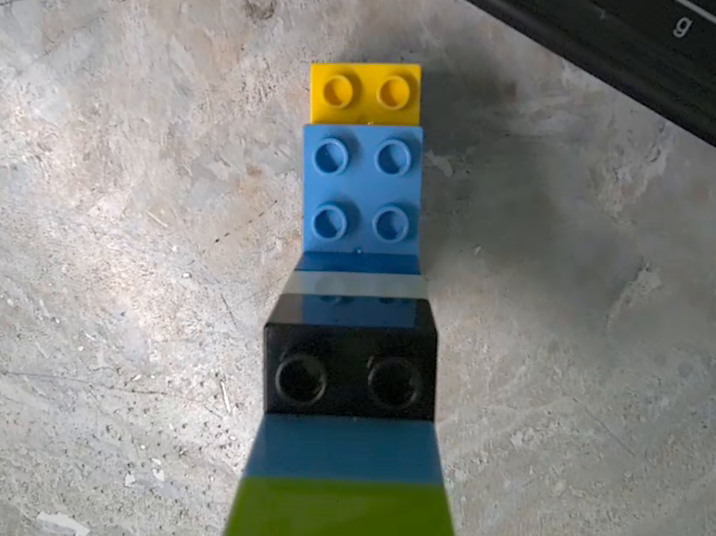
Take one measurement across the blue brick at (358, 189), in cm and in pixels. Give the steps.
Physical size ≈ 2.9 cm
Endpoints: (304, 188), (421, 191)
Size in the image = √((421 − 304)² + (191 − 188)²) = 117 px
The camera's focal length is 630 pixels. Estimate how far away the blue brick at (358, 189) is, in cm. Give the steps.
Depth = focal length × physical size ÷ size in the image = 630 × 2.9 ÷ 117 = 15.6 cm
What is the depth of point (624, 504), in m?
0.24
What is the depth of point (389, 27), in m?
0.21
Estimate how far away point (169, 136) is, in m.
0.23
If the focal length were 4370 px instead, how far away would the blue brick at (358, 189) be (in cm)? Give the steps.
Depth = focal length × physical size ÷ size in the image = 4370 × 2.9 ÷ 117 = 108.3 cm
